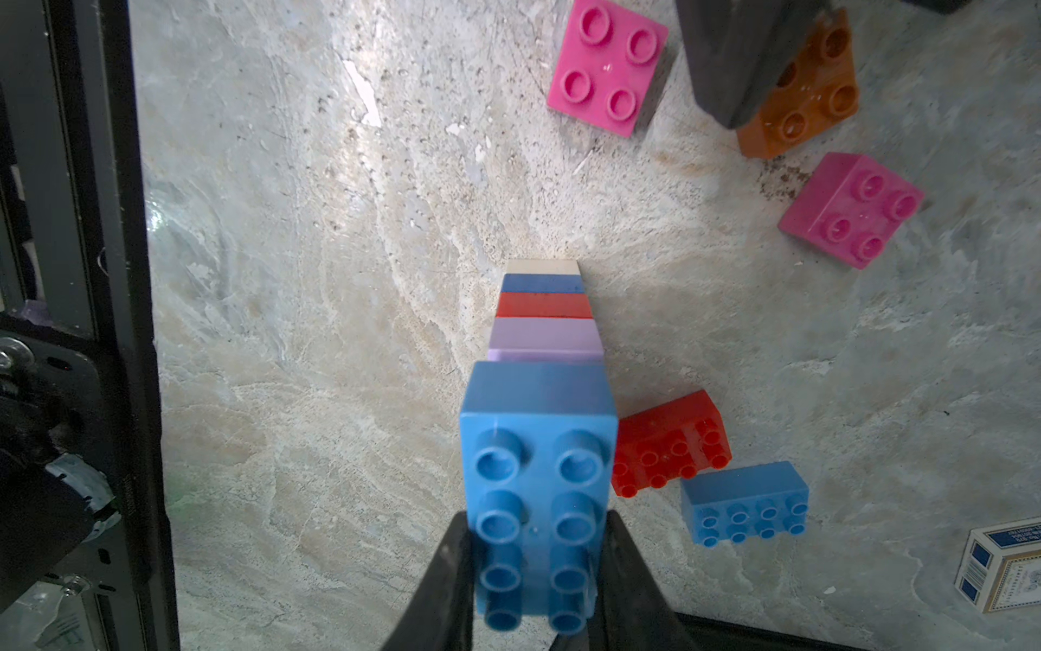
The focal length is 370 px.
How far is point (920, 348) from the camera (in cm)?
18.2
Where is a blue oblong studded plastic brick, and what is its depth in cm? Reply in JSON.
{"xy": [537, 416], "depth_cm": 7.5}
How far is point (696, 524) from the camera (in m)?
0.208
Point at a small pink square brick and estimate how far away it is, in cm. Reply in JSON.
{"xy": [854, 202], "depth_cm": 13.8}
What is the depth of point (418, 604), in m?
0.066
